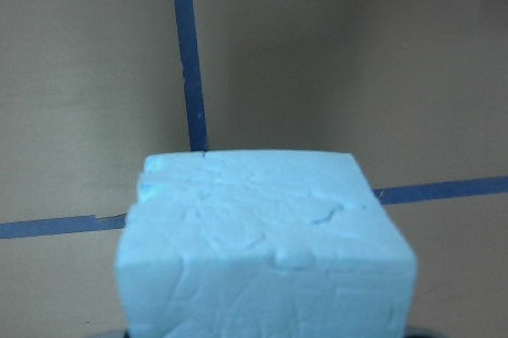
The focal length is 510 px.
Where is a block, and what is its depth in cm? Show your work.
Position in the image: (266, 266)
Edges: (116, 265), (415, 265)
Span in pixels = 415 − 116 = 299 px
True span ≈ 6.2 cm
Depth = focal length × true span ÷ span in pixels = 510 × 6.2 ÷ 299 = 10.6 cm
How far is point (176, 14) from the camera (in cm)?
26.9
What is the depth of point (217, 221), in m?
0.117
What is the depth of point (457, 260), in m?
0.298
